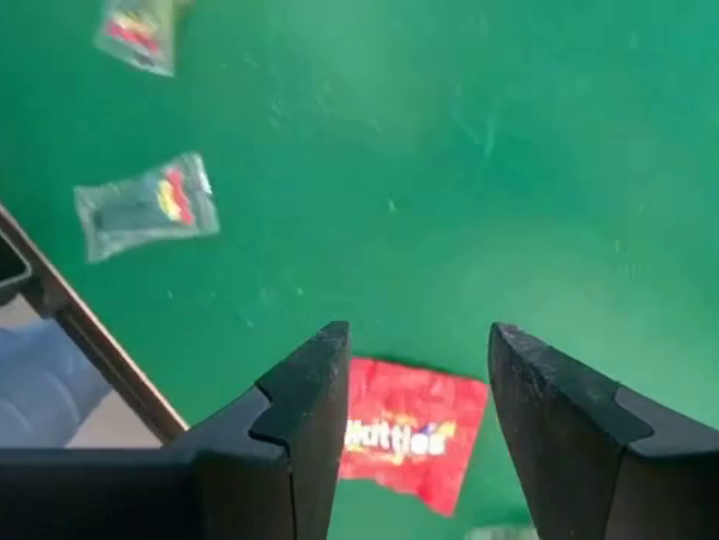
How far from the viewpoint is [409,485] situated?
258 mm

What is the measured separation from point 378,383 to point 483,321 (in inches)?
2.40

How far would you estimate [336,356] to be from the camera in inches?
3.44

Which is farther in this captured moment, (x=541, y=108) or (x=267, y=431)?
(x=541, y=108)

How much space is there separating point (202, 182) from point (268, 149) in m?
0.038

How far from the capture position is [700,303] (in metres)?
0.205

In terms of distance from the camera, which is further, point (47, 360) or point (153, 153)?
point (47, 360)

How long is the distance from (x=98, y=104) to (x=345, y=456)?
218 mm

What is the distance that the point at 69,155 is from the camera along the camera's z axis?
0.258 metres

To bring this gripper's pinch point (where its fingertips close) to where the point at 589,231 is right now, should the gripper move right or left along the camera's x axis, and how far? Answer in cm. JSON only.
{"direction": "right", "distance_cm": 8.4}

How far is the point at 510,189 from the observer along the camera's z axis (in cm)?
21.1

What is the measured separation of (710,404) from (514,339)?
0.187 metres

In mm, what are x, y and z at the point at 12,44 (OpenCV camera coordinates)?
(-172, -112, 249)

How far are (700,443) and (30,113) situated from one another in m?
0.307

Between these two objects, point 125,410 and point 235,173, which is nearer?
point 235,173

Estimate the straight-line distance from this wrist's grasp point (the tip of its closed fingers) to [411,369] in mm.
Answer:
137

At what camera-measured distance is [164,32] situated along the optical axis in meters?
0.228

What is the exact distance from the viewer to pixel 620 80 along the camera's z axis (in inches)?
7.49

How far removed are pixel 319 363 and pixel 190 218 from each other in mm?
186

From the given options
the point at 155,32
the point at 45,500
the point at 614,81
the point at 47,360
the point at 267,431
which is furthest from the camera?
the point at 47,360

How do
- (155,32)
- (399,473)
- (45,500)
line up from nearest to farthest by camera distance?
(45,500), (155,32), (399,473)

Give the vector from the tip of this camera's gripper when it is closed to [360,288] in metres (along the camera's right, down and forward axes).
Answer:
(-0.016, -0.009, 0.131)

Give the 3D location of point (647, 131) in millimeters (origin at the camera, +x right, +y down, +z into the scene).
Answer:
(119, -57, 192)

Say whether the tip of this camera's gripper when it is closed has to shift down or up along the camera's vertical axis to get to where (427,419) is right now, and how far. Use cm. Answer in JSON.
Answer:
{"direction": "down", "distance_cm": 5.7}

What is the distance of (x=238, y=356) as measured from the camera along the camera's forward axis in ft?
0.872

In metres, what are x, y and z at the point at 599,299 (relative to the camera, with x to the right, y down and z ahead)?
(0.109, 0.013, 0.214)

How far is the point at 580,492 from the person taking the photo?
2.63 inches
